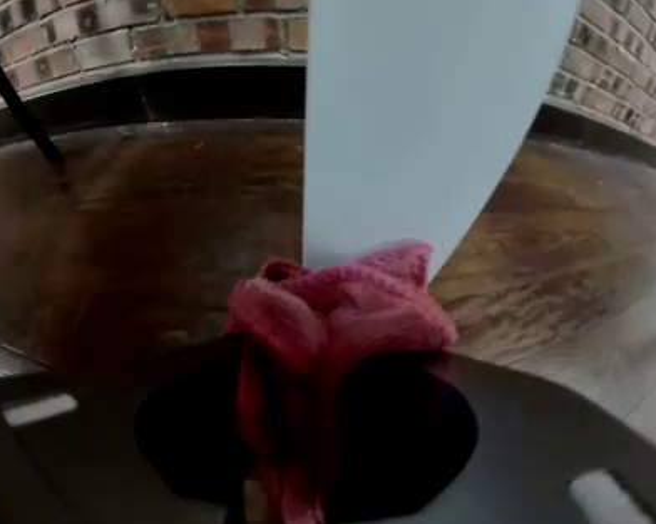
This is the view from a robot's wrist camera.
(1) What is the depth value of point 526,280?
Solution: around 222 millimetres
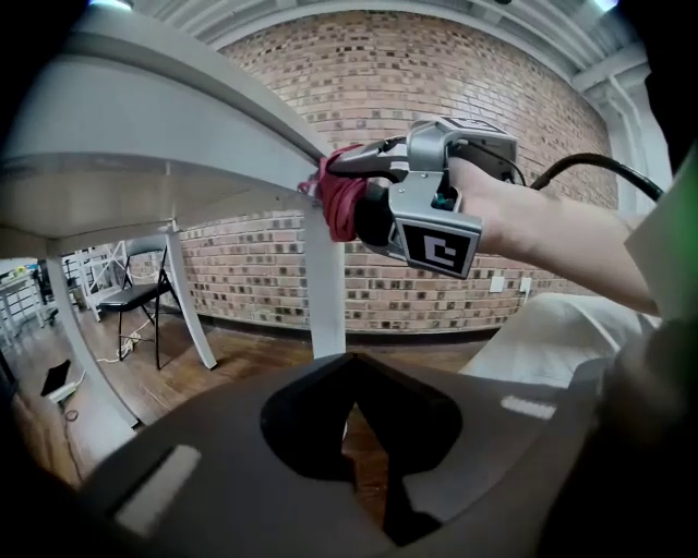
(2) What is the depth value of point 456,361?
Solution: around 727 millimetres
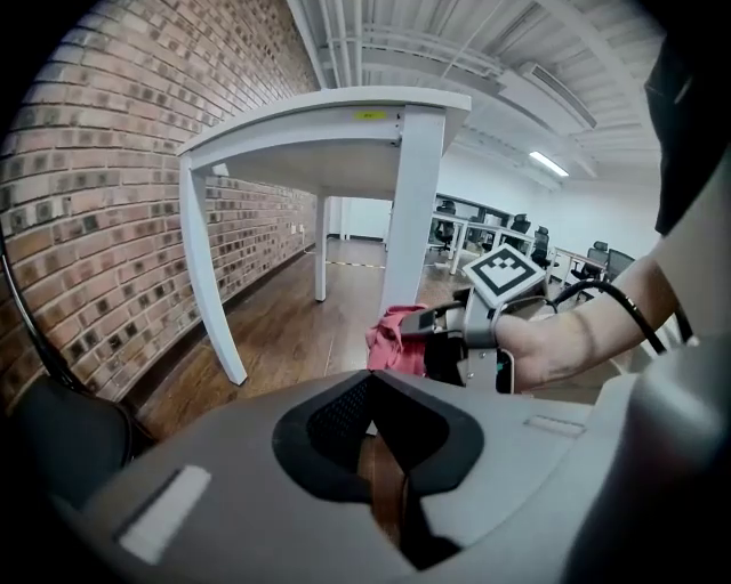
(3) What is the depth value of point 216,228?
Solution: around 698 millimetres
